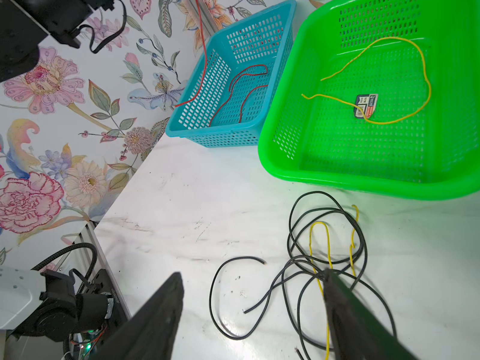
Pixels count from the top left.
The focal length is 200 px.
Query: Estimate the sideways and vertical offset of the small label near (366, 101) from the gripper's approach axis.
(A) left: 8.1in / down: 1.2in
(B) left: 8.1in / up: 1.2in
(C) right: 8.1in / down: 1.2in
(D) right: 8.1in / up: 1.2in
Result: D
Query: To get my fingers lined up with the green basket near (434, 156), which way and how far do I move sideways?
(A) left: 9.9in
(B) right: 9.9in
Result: B
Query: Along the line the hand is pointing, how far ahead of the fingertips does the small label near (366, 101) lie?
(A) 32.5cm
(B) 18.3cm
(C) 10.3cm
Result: A
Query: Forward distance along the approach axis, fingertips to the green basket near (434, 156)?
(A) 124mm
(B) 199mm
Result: B
